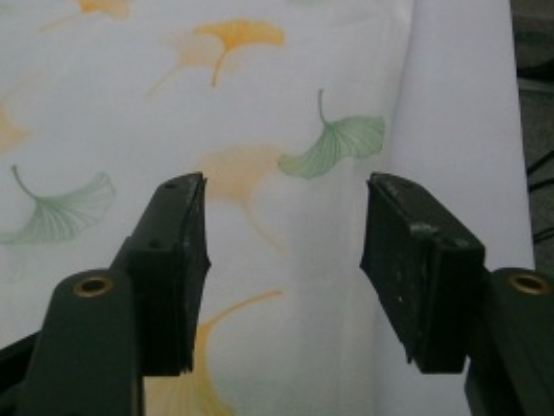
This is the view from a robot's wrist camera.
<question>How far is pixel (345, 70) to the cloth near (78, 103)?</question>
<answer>148 mm</answer>
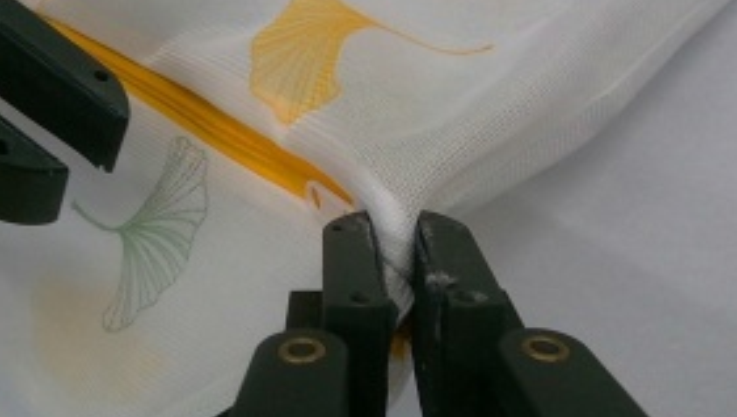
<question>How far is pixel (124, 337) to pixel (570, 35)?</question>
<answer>143 mm</answer>
